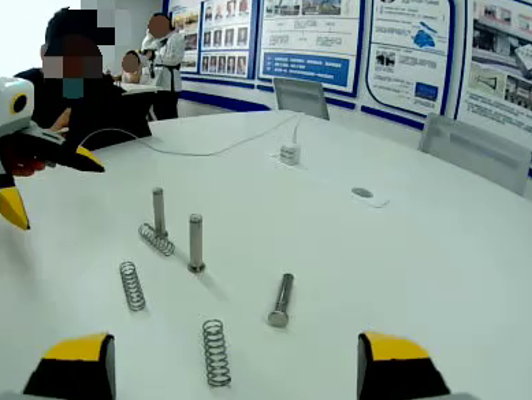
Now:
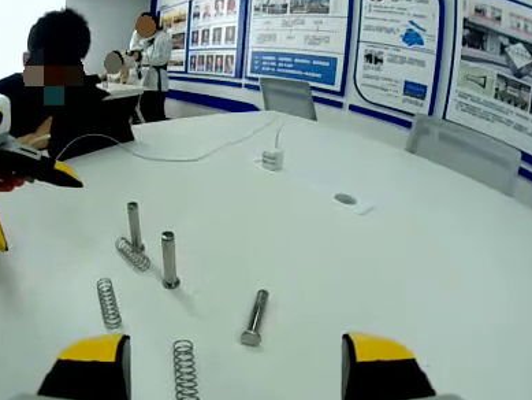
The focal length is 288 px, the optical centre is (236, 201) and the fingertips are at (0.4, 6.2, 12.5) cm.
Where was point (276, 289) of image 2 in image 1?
[298, 275]
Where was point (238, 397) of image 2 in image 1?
[267, 378]
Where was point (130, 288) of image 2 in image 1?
[154, 272]
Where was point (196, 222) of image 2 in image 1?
[218, 211]
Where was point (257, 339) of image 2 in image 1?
[285, 319]
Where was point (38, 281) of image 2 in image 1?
[58, 264]
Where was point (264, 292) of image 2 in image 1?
[290, 276]
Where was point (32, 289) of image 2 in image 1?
[51, 271]
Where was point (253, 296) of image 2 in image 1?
[279, 279]
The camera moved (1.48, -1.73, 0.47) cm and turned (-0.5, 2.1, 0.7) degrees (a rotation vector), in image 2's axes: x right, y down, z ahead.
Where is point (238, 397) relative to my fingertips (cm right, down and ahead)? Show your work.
Match in image 1: (267, 378)
Lens distortion: too large to triangulate
Estimated depth ≈ 16.9 cm
Right of the camera ≈ 0.1 cm
Down from the camera ≈ 13.8 cm
Offset = (right, down, depth) - fingertips = (0.1, 13.8, 16.9) - (0.4, 6.2, 12.5) = (-0.3, 7.6, 4.4) cm
Would the fingertips close on that exact spot? no
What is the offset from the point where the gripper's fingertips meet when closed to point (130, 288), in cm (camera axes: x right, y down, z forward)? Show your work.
Match in image 1: (154, 272)
Lens distortion: too large to triangulate
Estimated depth ≈ 25.9 cm
Right of the camera ≈ -10.4 cm
Down from the camera ≈ 8.5 cm
Offset = (right, down, depth) - fingertips = (-10.4, 8.5, 25.9) - (0.4, 6.2, 12.5) = (-10.8, 2.3, 13.4) cm
Would the fingertips close on that exact spot? no
